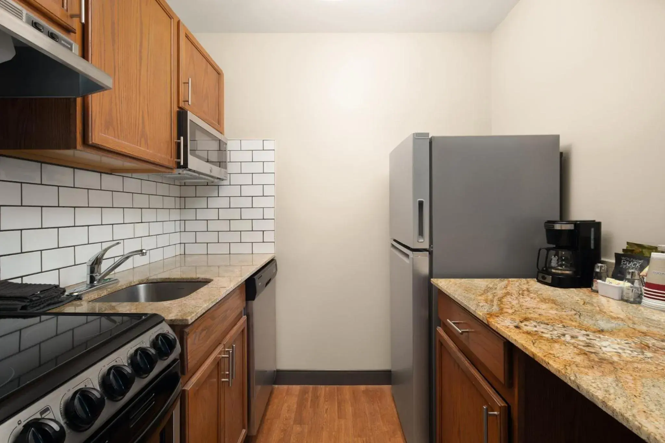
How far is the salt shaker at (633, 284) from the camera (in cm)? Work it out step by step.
Endpoints: (634, 269), (631, 303)
True size ≈ 11.9 cm
Size in pixels = √((634 − 631)² + (303 − 269)²) = 34 px
Focal length ≈ 330 px
Depth = focal length × true size / size in pixels = 330 × 11.9 / 34 = 115.5 cm
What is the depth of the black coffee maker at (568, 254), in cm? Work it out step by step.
Endpoints: (568, 220), (568, 288)
True size ≈ 28.6 cm
Size in pixels = 288 − 220 = 68 px
Depth = focal length × true size / size in pixels = 330 × 28.6 / 68 = 138.8 cm
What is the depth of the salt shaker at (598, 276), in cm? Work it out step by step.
Endpoints: (601, 262), (597, 292)
True size ≈ 11.8 cm
Size in pixels = √((601 − 597)² + (292 − 262)²) = 30 px
Depth = focal length × true size / size in pixels = 330 × 11.8 / 30 = 129.8 cm
